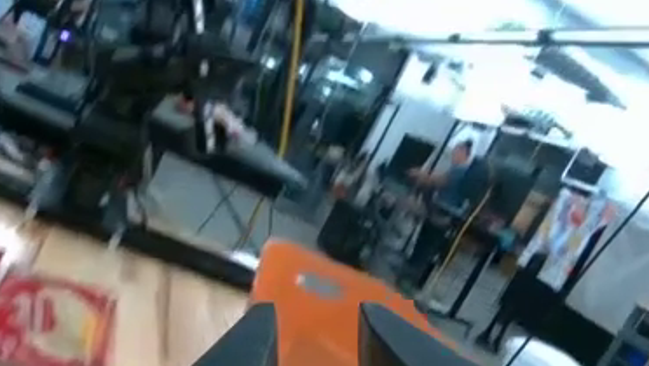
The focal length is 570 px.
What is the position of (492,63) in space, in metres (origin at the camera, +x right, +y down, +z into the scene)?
(1.373, -0.975, 4.910)

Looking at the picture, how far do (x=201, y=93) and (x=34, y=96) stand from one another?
0.579 meters

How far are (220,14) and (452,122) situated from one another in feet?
14.754

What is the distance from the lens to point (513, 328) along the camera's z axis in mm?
4456

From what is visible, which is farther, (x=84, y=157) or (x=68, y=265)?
(x=84, y=157)

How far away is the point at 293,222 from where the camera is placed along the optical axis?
4.830 meters

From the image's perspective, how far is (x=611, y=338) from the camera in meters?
4.140

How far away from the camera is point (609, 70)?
15.156ft

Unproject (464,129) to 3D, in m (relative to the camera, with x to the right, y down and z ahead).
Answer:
(1.157, -0.433, 4.910)

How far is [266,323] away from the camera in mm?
93

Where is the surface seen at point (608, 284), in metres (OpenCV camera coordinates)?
(2.067, 0.758, 4.305)

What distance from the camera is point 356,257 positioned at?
16.064 ft

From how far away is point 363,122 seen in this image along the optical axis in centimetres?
501.1

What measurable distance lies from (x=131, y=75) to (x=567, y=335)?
4341 mm

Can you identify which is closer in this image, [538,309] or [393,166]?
[538,309]

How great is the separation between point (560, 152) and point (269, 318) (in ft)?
16.504

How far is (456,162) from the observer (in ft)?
15.989

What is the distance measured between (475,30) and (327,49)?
118.1 cm

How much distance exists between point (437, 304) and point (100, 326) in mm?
4453

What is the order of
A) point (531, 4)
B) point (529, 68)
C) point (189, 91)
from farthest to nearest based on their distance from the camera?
point (529, 68) > point (531, 4) > point (189, 91)

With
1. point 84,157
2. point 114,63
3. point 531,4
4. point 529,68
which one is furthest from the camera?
point 529,68

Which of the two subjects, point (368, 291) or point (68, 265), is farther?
point (368, 291)

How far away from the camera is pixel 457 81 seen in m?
4.960
